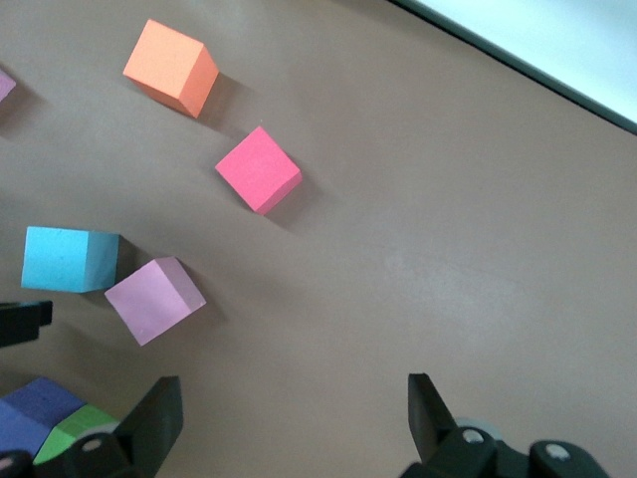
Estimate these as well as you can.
A list of the two items meant to run from right to left was accidentally written left to right. Which item heads that mistaken list, the orange block near (171,65) or the blue block near (65,259)? the blue block
To drag the orange block near (171,65) away from the centre of the photo, which way should it be pulled, right or left? left
Would a robot be mistaken if it reported that the red-pink block near (257,168) appears left of the blue block near (65,259) in the camera image? yes
If a tape measure were stretched from the red-pink block near (257,168) to the purple block near (157,296), which way would it unroll in the image, left or right? left
Suppose the green block near (90,417) were carried across to the other side of the gripper. Would the gripper then be to the right of it, as the camera sees it? no
